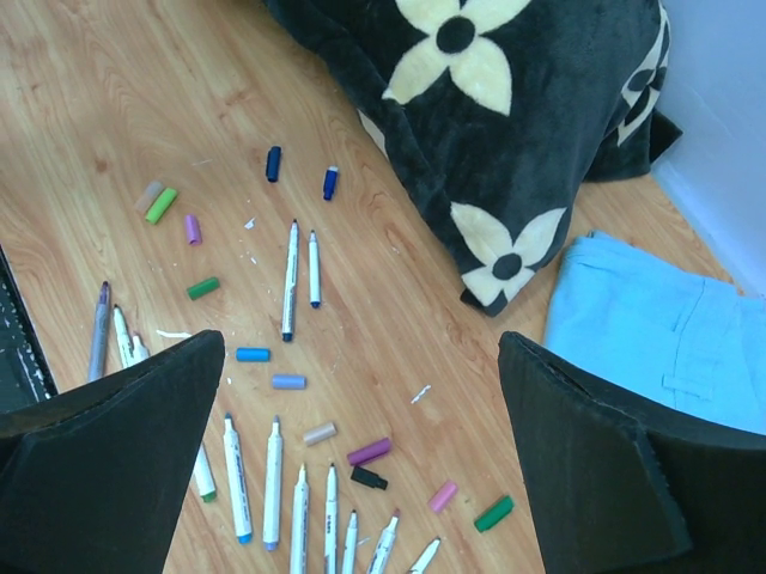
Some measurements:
lateral offset of the lilac cap at (x=289, y=380) from the gripper fingers? Roughly is fine. Say it as you would aloud.
Answer: left: eight centimetres
gripper pushed 6 centimetres where it points... still short of the lilac cap at (x=289, y=380)? Answer yes or no.
Answer: yes
